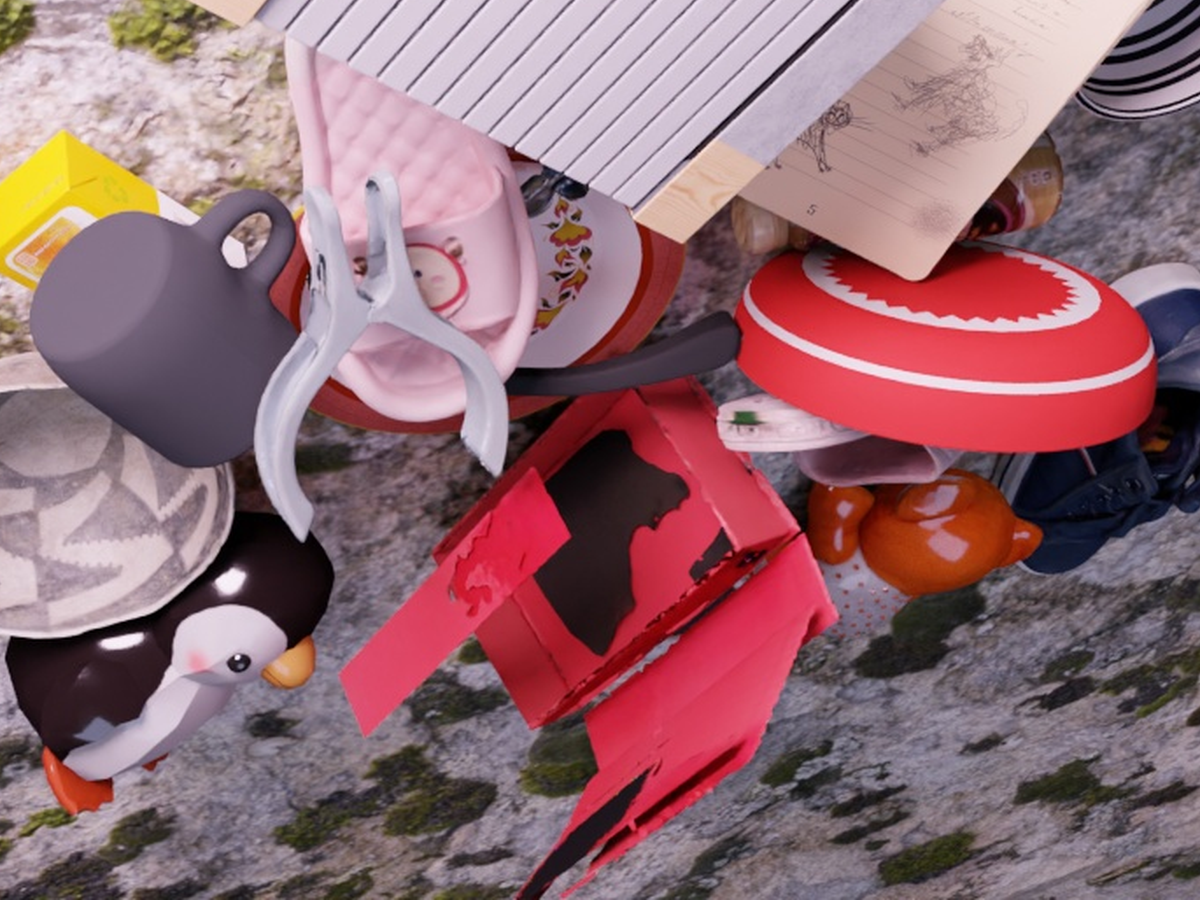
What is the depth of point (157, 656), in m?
0.84
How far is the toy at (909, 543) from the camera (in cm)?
107.5
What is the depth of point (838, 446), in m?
0.86
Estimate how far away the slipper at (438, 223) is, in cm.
72.6
